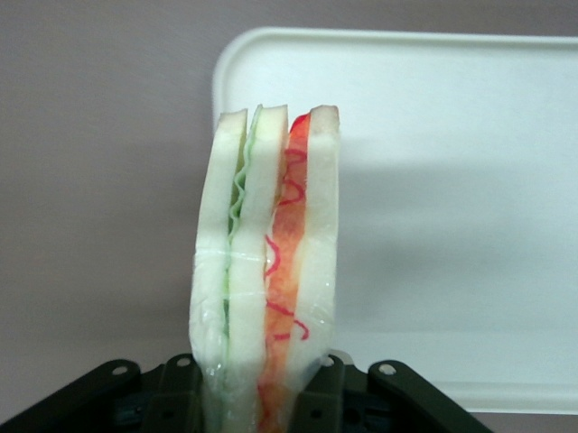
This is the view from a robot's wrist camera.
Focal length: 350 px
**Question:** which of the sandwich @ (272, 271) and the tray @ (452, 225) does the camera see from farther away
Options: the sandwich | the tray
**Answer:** the tray

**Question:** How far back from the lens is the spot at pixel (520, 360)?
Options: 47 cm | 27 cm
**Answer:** 27 cm

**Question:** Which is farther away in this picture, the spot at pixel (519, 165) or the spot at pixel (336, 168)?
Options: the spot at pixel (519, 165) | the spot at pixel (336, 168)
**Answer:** the spot at pixel (519, 165)

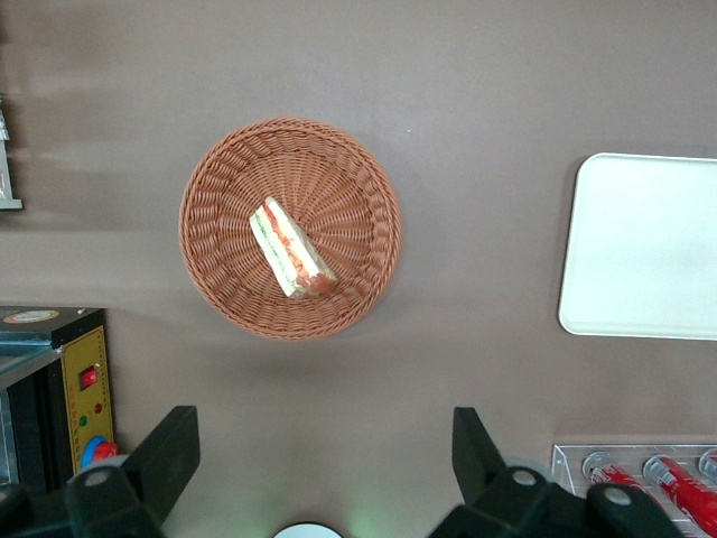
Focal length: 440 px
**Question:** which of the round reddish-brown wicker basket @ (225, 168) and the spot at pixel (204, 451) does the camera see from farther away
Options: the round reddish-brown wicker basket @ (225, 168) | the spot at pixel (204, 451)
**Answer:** the spot at pixel (204, 451)

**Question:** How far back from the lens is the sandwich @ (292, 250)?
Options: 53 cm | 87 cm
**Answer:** 53 cm

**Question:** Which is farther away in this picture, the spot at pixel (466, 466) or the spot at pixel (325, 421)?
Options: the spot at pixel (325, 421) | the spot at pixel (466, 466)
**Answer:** the spot at pixel (325, 421)

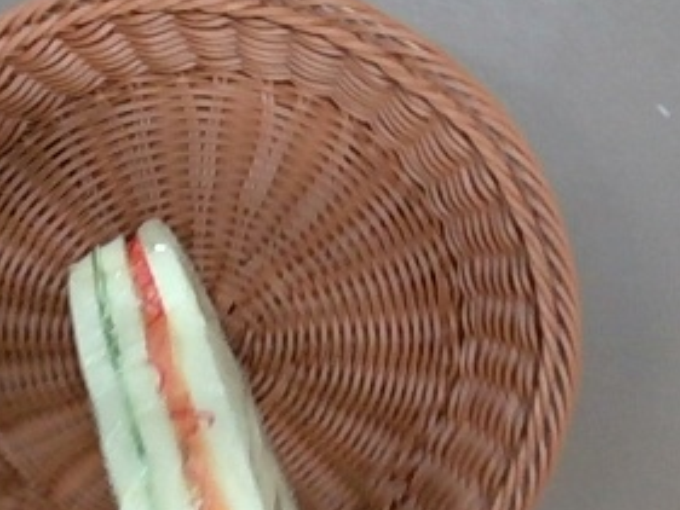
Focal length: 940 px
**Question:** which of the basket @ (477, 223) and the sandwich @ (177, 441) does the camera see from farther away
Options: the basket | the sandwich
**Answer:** the basket

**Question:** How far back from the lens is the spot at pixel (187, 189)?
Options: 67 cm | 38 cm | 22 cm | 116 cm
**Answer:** 38 cm

